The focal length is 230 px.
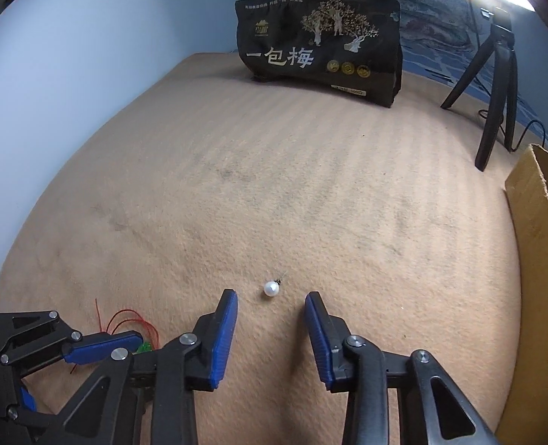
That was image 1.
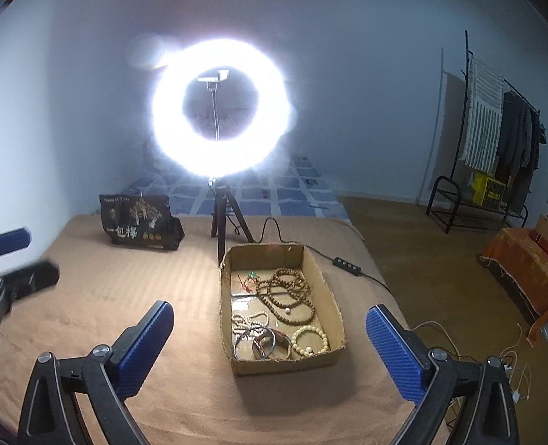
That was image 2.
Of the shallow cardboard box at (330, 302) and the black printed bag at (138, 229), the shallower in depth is the shallow cardboard box.
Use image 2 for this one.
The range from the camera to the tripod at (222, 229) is 515 mm.
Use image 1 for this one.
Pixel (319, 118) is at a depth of 235 mm.
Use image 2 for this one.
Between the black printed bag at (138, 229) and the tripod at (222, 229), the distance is 231 mm.
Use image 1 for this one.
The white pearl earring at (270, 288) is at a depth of 131 mm.
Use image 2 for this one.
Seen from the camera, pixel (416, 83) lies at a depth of 1426 mm.
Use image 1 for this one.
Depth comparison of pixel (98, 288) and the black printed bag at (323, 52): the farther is the black printed bag at (323, 52).
